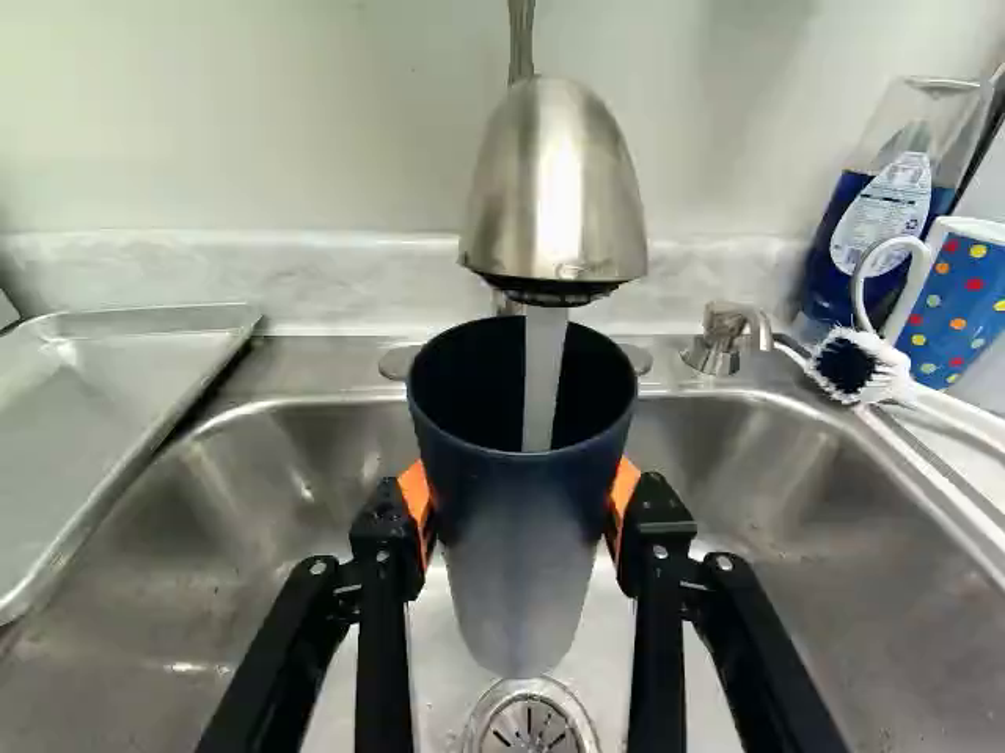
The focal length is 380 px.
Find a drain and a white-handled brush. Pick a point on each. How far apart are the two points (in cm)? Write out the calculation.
Drain: pixel (531, 728), depth ≈ 31.2 cm
White-handled brush: pixel (861, 364), depth ≈ 30.8 cm
Offset in the image plane ≈ 41.0 cm
Depth offset = 31.2 − 30.8 = 0.4 cm
Total distance = √(offset in the image plane² + depth offset²) = √(41.0² + 0.4²) = 41.0 cm
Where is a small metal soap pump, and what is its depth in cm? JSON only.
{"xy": [715, 342], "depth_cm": 36.3}
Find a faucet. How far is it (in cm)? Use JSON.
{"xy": [559, 189], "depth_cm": 9.0}
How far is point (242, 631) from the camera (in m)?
0.316
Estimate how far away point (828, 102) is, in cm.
34.3
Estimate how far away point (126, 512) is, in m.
0.227
